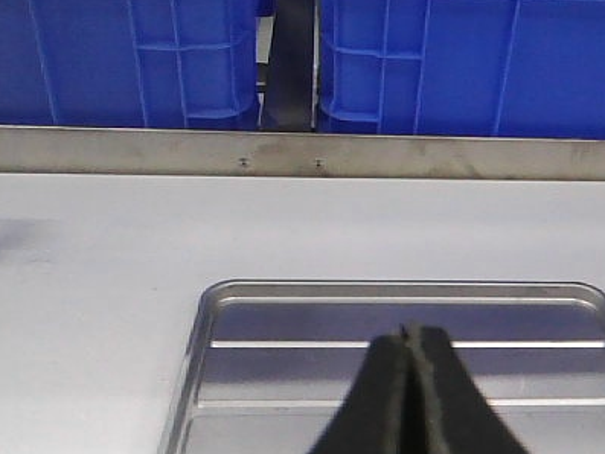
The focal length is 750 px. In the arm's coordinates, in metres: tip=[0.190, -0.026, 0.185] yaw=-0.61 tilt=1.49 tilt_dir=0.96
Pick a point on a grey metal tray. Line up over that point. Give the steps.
Grey metal tray: pixel (273, 354)
Going straight down, the gripper lands: below the image
Error right in the image ≈ -0.065 m
Error up in the image ≈ 0.225 m
Image right, in the arm's axes = (cos(yaw), sin(yaw)) = (cos(-0.61), sin(-0.61)) = (0.820, -0.573)
Image up, in the arm's axes = (-sin(yaw), cos(yaw)) = (0.573, 0.820)
Move = error right · image right + error up · image up = -0.065 · (0.820, -0.573) + 0.225 · (0.573, 0.820) = (0.076, 0.222) m
New position = tip + move = (0.190, -0.026) + (0.076, 0.222) = (0.266, 0.196) m
Distance to move = √(0.076² + 0.222²) = 0.235 m
Lined up before moving (within 0.02 m)? 0.235 ≥ 0.02, so no
